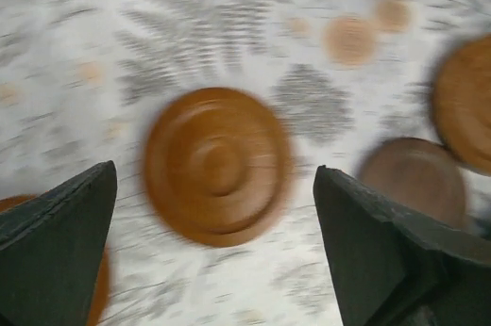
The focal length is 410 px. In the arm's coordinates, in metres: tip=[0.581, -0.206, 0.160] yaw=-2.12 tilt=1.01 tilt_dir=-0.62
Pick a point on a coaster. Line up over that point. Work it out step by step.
Coaster: at (217, 151)
Where the gripper would land: (198, 179)
Error right in the image ≈ 0.014 m
Error up in the image ≈ 0.020 m
Image right, in the arm's axes = (cos(yaw), sin(yaw)) = (cos(-2.12), sin(-2.12)) = (-0.522, -0.853)
Image up, in the arm's axes = (-sin(yaw), cos(yaw)) = (0.853, -0.522)
Move = error right × image right + error up × image up = 0.014 × (-0.522, -0.853) + 0.020 × (0.853, -0.522) = (0.010, -0.022) m
Target = tip + move = (0.581, -0.206) + (0.010, -0.022) = (0.591, -0.228) m
Distance to move = √(0.010² + (-0.022)²) = 0.024 m
Already lined up (within 0.02 m)? 0.024 ≥ 0.02, so no
